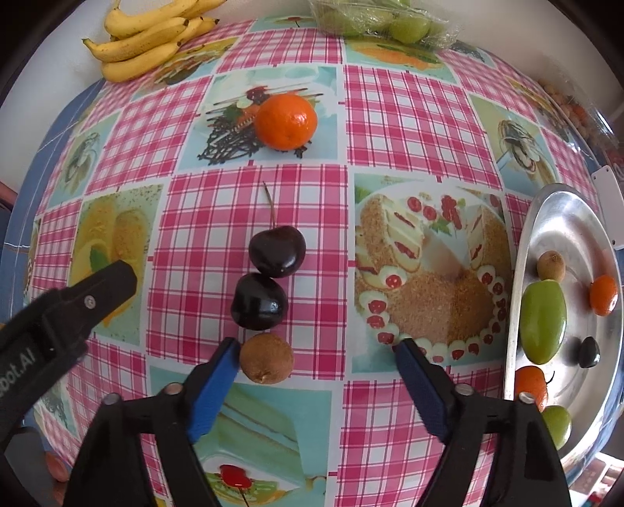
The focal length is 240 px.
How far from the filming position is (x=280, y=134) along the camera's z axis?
0.118m

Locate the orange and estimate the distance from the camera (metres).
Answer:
(285, 121), 0.113 metres

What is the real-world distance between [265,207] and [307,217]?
0.025 metres

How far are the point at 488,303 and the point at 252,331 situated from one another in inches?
5.62

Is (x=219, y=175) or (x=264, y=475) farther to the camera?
(x=219, y=175)

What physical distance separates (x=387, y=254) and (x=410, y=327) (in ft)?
0.137

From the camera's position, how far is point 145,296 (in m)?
0.126

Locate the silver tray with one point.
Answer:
[570,218]

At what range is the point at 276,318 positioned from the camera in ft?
0.359

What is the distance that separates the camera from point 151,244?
0.132 meters

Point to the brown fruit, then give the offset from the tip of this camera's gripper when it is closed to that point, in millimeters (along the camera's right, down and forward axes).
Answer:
[266,358], offset (-23, 0, -30)

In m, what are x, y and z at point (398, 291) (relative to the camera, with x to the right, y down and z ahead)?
(0.045, 0.009, 0.125)

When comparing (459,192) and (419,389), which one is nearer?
(419,389)

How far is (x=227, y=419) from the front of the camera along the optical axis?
113mm

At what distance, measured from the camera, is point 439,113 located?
5.76 inches

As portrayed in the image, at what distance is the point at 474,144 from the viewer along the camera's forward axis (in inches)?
5.61

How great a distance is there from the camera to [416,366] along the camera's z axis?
0.283 ft

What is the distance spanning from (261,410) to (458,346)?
11.8 centimetres

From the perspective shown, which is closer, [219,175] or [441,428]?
[441,428]

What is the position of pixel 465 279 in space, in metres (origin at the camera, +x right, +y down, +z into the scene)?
(0.090, 0.003, 0.125)
